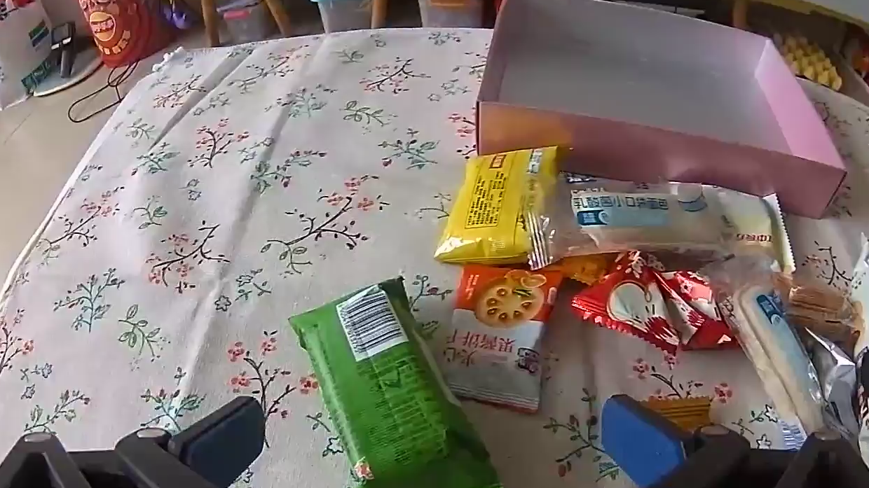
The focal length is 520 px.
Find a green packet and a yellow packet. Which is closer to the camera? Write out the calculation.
Green packet: pixel (422, 471), depth ≈ 17.5 cm
Yellow packet: pixel (485, 231), depth ≈ 26.1 cm
Compare the depths: 17.5 < 26.1
Closer to the camera: green packet
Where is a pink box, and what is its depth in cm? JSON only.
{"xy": [648, 95], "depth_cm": 37.7}
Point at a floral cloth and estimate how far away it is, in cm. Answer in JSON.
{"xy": [267, 180], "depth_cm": 33.0}
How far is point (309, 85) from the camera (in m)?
0.400
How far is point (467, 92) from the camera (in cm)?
38.1
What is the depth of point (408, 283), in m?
0.272
